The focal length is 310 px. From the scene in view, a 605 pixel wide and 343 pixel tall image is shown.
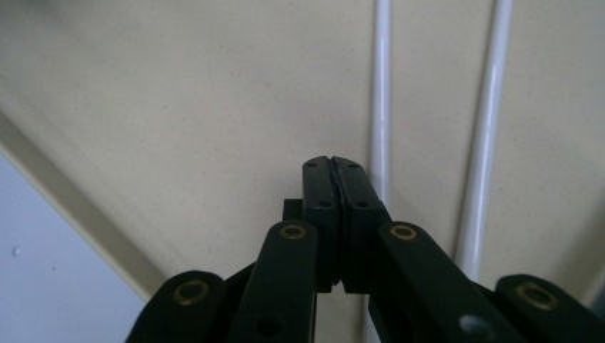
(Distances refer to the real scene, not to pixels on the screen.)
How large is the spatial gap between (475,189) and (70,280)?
0.199m

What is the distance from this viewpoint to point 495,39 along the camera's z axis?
15.2 cm

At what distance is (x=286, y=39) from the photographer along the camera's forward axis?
15.9 centimetres

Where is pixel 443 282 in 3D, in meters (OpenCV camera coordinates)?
(0.027, 0.021, 0.059)

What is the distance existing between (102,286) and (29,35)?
0.139 m

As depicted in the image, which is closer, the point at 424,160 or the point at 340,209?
the point at 340,209

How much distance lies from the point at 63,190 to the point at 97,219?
23mm

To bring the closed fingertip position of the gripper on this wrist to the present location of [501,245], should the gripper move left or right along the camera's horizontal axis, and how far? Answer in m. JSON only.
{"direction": "right", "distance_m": 0.083}

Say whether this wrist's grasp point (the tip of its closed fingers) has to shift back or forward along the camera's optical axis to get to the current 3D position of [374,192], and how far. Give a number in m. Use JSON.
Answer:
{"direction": "back", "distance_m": 0.024}

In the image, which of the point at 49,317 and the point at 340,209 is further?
the point at 49,317

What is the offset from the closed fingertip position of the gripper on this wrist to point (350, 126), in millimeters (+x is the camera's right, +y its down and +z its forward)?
(15, -29, 41)

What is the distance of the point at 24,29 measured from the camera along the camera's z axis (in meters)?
0.166

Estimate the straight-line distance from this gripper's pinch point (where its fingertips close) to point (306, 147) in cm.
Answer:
4.5

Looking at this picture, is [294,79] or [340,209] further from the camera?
[294,79]

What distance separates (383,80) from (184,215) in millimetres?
118

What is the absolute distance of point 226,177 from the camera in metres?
0.153

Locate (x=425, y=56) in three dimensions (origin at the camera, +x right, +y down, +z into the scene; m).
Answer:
(0.062, -0.057, 0.154)

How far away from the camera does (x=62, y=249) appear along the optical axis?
0.150 m

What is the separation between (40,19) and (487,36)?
235mm

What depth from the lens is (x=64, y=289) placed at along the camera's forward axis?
0.148m

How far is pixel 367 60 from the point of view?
156 mm

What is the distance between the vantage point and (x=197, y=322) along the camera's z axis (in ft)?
0.168

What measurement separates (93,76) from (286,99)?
10.3cm

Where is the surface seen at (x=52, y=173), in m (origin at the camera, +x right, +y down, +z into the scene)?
(-0.126, 0.001, 0.155)

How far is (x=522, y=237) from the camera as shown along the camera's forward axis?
0.142 meters
